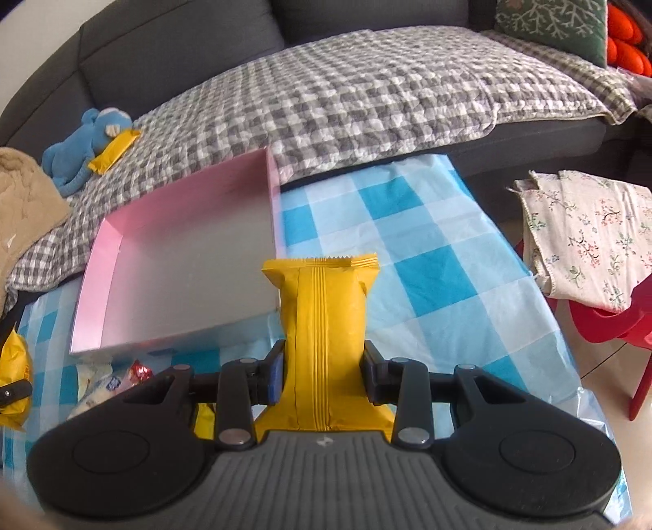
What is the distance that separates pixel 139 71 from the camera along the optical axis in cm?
55.9

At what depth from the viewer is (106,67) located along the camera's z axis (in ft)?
1.728

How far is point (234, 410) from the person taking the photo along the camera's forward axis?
0.066m

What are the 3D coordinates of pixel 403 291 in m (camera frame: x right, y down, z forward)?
(0.066, 0.011, 0.244)

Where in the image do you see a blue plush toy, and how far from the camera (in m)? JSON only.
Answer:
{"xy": [82, 151], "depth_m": 0.499}

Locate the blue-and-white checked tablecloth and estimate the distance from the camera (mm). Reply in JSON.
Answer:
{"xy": [428, 245], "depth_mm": 263}

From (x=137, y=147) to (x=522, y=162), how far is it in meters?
0.701

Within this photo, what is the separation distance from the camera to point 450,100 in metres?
0.327

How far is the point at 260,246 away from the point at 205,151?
17.0 centimetres

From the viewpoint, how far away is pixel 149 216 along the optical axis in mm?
350

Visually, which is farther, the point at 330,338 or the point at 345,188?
the point at 345,188

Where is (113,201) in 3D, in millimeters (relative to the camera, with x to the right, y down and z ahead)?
(-319, -116, 371)

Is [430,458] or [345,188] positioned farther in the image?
[345,188]

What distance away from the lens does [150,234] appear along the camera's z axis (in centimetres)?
35.0

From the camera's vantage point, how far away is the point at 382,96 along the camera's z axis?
0.335 meters

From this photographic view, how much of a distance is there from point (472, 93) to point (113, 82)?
34.30 inches

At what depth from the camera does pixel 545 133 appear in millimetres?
351

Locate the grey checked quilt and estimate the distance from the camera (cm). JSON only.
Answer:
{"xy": [367, 94], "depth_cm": 33.8}

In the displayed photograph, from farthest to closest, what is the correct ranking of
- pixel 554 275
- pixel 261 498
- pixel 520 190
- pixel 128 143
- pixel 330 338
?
1. pixel 128 143
2. pixel 520 190
3. pixel 554 275
4. pixel 330 338
5. pixel 261 498

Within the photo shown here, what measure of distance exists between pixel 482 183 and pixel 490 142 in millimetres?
63

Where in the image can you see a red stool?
(611, 322)
